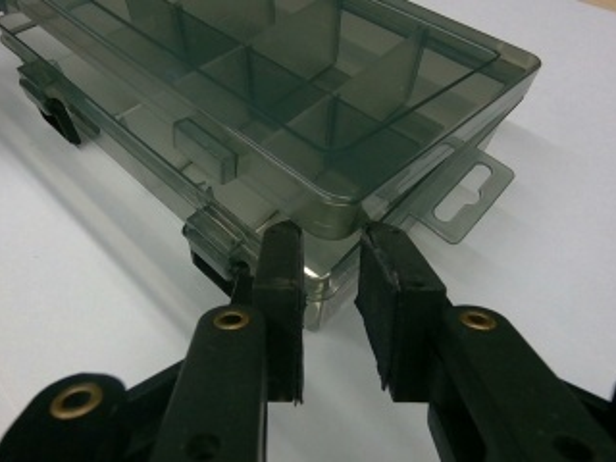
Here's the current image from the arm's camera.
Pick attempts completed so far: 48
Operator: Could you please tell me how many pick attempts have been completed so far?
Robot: So far, 48 pick attempts have been completed.
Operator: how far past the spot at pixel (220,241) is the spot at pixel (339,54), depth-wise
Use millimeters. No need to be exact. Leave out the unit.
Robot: 108
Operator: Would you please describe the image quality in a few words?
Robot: Slightly soft and a bit grainy
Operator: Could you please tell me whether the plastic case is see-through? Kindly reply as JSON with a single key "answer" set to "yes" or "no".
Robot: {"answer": "yes"}
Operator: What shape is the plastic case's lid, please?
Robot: Rectangular with rounded corners
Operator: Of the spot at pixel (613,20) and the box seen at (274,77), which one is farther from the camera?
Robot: spot at pixel (613,20)
